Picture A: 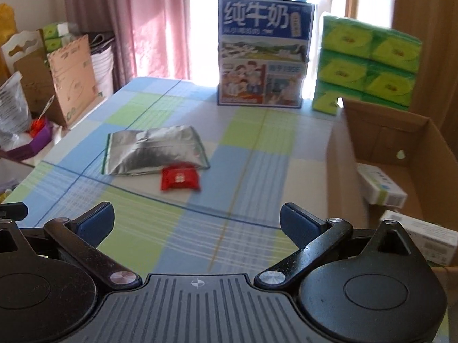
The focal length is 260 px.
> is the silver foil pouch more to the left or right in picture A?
left
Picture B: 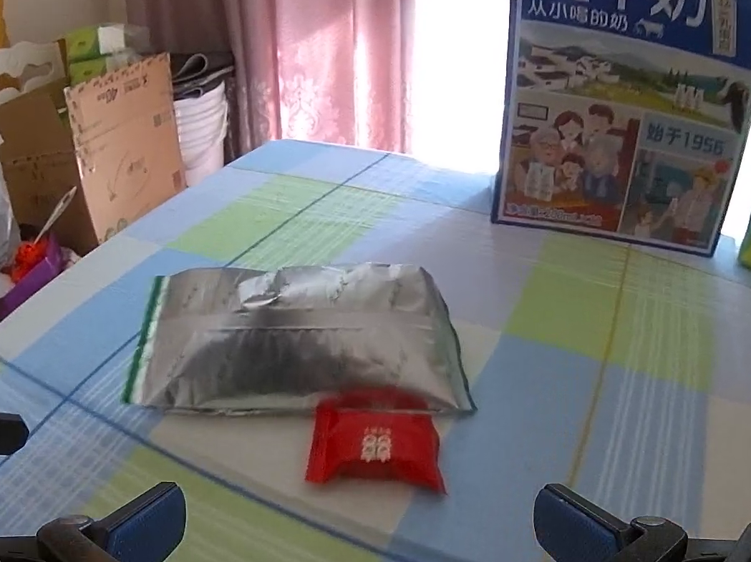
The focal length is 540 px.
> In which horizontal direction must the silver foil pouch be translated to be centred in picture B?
right
